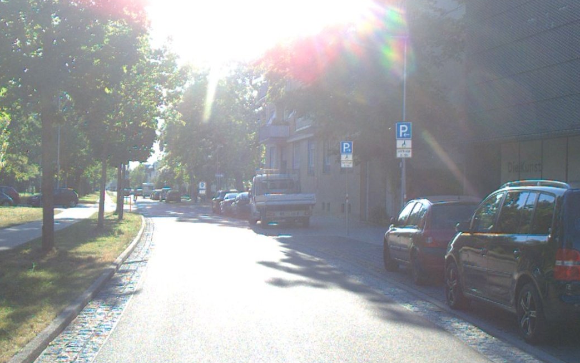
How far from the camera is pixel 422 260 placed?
49.0 ft

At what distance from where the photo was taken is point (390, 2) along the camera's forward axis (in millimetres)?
43969

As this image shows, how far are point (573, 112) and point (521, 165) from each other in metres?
4.90

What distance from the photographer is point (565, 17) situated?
96.2 feet

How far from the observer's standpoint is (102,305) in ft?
42.1

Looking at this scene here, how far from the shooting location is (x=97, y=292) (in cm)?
1360

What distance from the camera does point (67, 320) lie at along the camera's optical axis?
10848 mm

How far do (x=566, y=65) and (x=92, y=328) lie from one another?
2212cm

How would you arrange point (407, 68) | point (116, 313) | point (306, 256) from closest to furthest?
point (116, 313), point (306, 256), point (407, 68)

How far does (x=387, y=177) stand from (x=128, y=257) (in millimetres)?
21701

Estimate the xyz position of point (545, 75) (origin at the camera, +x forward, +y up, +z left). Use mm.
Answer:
(30520, 3359, -8500)

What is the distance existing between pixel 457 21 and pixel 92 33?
1004 inches

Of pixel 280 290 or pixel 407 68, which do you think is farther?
pixel 407 68

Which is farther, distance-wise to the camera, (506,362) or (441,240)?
(441,240)

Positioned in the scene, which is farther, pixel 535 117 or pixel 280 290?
pixel 535 117

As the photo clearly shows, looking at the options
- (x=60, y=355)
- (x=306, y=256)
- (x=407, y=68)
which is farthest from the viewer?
(x=407, y=68)

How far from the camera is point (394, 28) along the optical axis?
3672 cm

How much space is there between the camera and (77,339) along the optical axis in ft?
33.5

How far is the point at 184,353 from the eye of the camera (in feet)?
30.2

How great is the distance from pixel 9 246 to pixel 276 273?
8917mm

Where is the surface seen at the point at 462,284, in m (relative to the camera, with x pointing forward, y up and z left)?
(12.28, -1.33, -2.33)

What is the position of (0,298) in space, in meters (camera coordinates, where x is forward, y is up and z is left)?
(12.77, -1.61, 4.19)

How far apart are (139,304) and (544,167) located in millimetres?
22353
